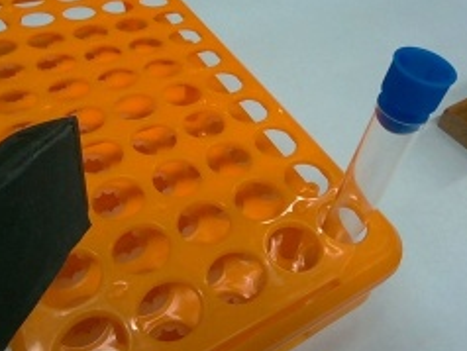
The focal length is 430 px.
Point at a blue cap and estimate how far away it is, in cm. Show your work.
Position in the image: (422, 75)
Endpoints: (399, 132), (431, 52)
Size in pixels = √((431 - 399)² + (132 - 52)²) = 86 px
Real size ≈ 2.3 cm
Distance = focal length · real size / size in pixels = 430 · 2.3 / 86 = 11.5 cm
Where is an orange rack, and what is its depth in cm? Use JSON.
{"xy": [208, 269], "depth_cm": 13.7}
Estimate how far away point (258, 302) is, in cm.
12.9
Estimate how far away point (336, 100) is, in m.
0.287
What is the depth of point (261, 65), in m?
0.308
